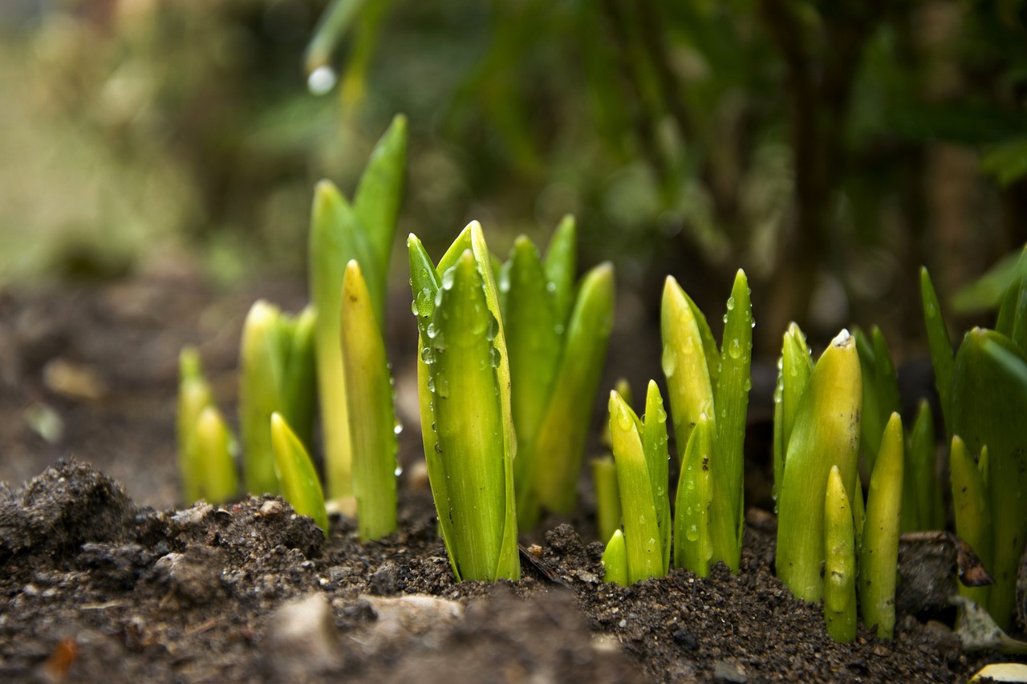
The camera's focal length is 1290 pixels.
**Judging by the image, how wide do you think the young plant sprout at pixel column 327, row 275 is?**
1.9 centimeters.

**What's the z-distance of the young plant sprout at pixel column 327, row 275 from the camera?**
33.2 centimeters.

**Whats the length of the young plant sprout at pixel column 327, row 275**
10.0 centimeters.

